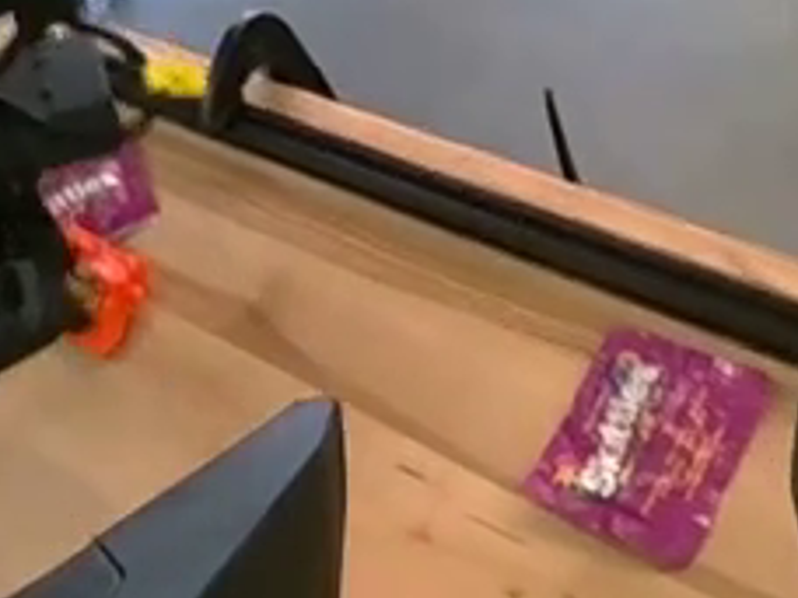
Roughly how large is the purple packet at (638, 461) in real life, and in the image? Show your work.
True size ≈ 8.3 cm
Opposite edges: (603, 537), (691, 351)
Size in pixels = √((691 − 603)² + (537 − 351)²) = 206 px
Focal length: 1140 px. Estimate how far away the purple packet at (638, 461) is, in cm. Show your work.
Depth = focal length × true size / size in pixels = 1140 × 8.3 / 206 = 45.9 cm
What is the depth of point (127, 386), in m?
0.548
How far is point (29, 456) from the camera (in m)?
0.543
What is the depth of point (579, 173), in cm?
167.0
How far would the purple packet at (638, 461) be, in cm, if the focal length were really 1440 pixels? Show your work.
Depth = focal length × true size / size in pixels = 1440 × 8.3 / 206 = 58.0 cm
